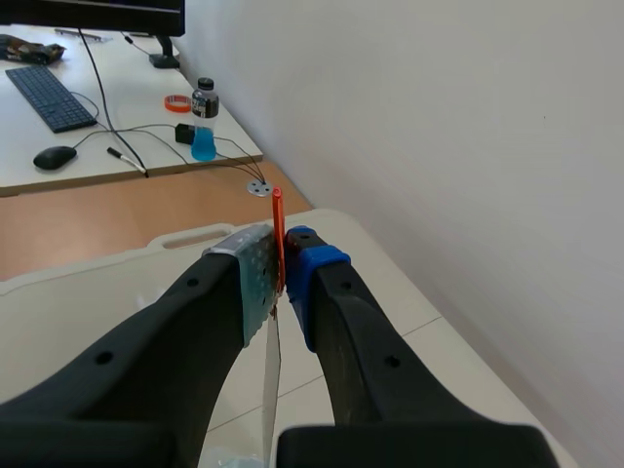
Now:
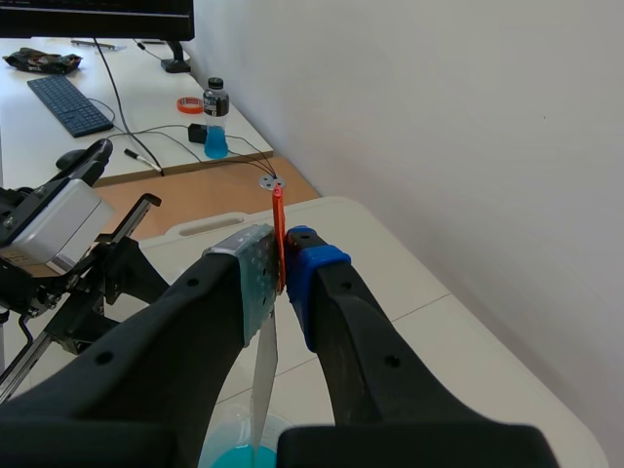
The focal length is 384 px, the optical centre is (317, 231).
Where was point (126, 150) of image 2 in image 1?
[109, 149]
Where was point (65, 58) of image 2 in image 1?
[48, 47]
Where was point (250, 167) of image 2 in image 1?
[238, 171]
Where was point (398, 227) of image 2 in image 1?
[388, 241]
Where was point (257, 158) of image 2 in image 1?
[246, 162]
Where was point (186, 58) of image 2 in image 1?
[176, 54]
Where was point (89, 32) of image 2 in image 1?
[73, 23]
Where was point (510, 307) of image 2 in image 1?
[499, 328]
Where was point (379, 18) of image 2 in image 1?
[377, 27]
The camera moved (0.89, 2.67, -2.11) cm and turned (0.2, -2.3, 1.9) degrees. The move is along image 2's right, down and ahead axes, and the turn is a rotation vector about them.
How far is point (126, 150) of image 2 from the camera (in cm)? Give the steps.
In image 1: (109, 149)
Lens distortion: small
Without the rotation = (109, 149) rotated by (-0.2, 2.3, -1.9) degrees = (126, 159)
Disparity in y = 159 - 150 = 9 px, too small to triangulate
Depth ≈ 106.2 cm
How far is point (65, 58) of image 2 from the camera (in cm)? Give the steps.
In image 1: (48, 47)
Lens distortion: small
Without the rotation = (48, 47) rotated by (-0.2, 2.3, -1.9) degrees = (65, 62)
Disparity in y = 62 - 58 = 4 px, too small to triangulate
Depth ≈ 138.0 cm
